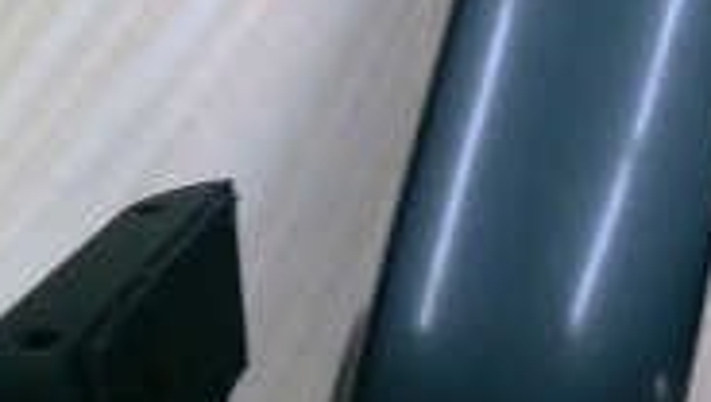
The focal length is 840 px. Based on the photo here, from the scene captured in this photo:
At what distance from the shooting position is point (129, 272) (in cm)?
8.5

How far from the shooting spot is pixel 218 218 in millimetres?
99

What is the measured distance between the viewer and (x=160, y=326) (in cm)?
8.6

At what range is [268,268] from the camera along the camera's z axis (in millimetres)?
169

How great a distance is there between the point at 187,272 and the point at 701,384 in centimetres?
10.9

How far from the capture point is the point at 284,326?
0.543ft

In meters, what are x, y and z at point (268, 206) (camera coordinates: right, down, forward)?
(-0.016, 0.001, 0.172)

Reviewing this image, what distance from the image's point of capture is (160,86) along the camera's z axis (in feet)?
0.596

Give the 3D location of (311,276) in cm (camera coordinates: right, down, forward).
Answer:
(-0.8, 1.5, 16.8)

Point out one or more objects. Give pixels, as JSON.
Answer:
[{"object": "stapler", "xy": [550, 249]}]

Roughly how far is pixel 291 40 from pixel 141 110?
3.4cm

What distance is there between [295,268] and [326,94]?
0.122 ft

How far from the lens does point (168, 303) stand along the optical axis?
0.088 metres

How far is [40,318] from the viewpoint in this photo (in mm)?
77

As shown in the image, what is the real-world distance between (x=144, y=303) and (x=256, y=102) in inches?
3.96
